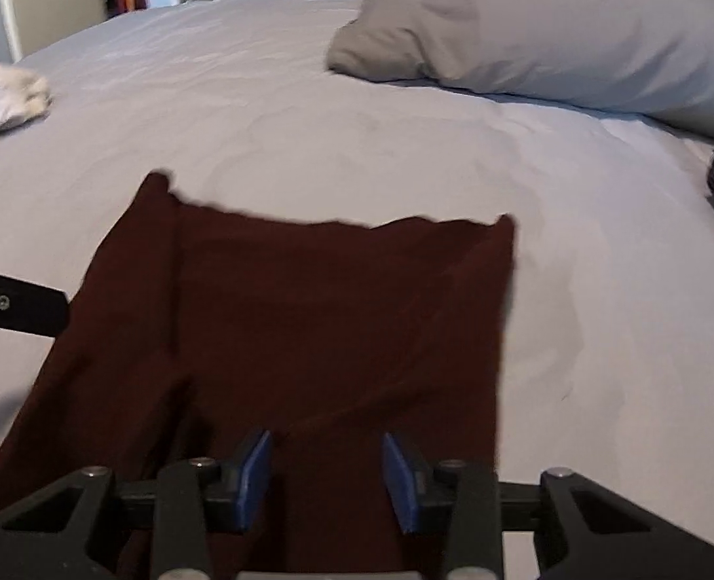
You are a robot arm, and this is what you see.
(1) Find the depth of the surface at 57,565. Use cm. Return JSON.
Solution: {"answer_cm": 5.0}
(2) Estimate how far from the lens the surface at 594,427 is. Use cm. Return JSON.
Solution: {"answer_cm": 20.6}
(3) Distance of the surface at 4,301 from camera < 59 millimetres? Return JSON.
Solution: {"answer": false}
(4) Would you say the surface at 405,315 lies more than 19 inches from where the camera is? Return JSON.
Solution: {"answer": false}
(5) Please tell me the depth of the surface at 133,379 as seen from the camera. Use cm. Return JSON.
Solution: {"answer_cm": 19.7}
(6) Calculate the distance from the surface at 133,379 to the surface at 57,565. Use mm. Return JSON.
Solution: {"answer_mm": 158}
